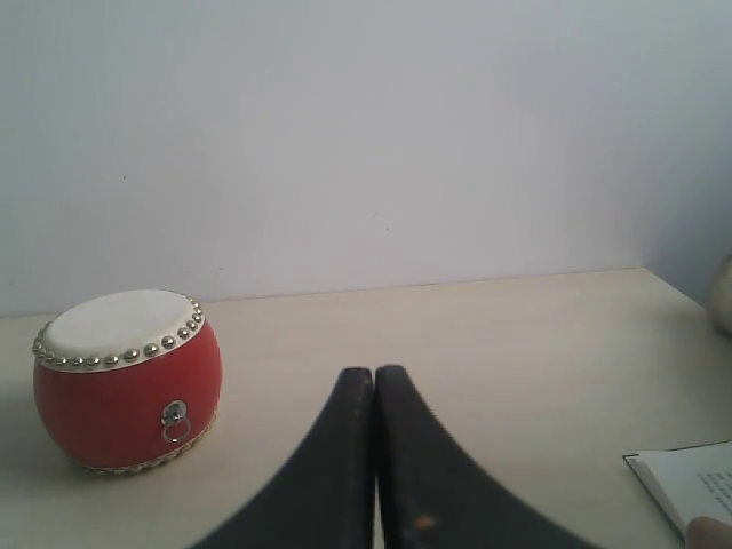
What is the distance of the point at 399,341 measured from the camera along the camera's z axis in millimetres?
592

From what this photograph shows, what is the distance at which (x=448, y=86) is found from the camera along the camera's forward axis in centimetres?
62.6

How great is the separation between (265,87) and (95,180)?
0.22 m

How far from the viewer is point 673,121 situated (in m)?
0.67

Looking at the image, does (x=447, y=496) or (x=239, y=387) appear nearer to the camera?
(x=447, y=496)

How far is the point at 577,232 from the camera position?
2.344 ft

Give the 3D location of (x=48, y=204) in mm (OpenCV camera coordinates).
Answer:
(-356, -55, 642)

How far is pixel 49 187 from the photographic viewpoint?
635 mm

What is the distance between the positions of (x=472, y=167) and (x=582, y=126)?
0.13 m

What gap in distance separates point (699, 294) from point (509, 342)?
361 millimetres

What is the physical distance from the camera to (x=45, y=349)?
40.5 centimetres

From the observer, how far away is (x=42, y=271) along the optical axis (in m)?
0.67

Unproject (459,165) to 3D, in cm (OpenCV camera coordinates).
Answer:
(11.2, -10.3, 66.4)

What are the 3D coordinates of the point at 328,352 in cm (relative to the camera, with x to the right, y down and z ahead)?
(-3.6, 10.3, 57.6)

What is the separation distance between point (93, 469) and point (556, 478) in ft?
1.10

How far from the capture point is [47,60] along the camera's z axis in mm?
581

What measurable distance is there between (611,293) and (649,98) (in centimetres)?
22.9

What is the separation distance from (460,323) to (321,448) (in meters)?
0.56

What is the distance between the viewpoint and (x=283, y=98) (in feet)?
2.02

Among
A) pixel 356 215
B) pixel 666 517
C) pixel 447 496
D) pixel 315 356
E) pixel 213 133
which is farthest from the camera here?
pixel 356 215

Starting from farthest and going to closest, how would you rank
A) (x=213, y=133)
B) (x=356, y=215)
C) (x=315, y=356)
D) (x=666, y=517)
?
(x=356, y=215)
(x=213, y=133)
(x=315, y=356)
(x=666, y=517)

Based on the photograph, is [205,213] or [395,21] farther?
[205,213]
